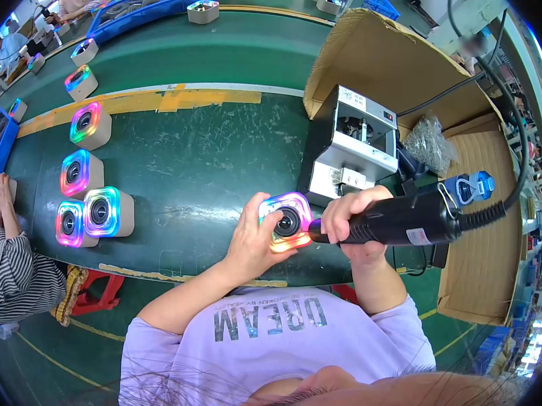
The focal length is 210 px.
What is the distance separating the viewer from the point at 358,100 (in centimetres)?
29.6

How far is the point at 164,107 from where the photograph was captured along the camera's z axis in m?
0.388

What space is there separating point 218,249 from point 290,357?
226 mm

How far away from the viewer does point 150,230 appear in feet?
1.152

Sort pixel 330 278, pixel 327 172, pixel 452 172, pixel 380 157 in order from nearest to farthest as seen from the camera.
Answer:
1. pixel 380 157
2. pixel 327 172
3. pixel 330 278
4. pixel 452 172

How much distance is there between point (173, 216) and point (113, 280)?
774 mm

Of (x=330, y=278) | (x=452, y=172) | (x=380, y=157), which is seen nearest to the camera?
(x=380, y=157)

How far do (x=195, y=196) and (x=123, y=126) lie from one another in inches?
10.09

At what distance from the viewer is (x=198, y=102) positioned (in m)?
0.403

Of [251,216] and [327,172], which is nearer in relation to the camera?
[251,216]

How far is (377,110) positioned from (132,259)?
530 mm

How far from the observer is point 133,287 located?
2.857 ft

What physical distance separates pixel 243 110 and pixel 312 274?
370mm

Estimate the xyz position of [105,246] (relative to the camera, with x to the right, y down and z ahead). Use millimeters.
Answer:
(-345, 88, 327)

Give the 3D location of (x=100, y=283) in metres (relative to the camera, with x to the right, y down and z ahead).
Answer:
(-0.787, 0.367, 0.673)

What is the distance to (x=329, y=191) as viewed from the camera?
337mm

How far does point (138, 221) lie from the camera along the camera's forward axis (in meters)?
0.348

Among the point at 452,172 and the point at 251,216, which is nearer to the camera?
the point at 251,216

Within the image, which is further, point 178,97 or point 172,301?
point 178,97

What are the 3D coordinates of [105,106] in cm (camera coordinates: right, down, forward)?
(-41.3, -25.0, 35.9)

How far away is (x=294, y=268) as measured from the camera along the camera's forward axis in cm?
38.7

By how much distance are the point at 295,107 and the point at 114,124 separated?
0.431m

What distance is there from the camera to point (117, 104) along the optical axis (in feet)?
1.201
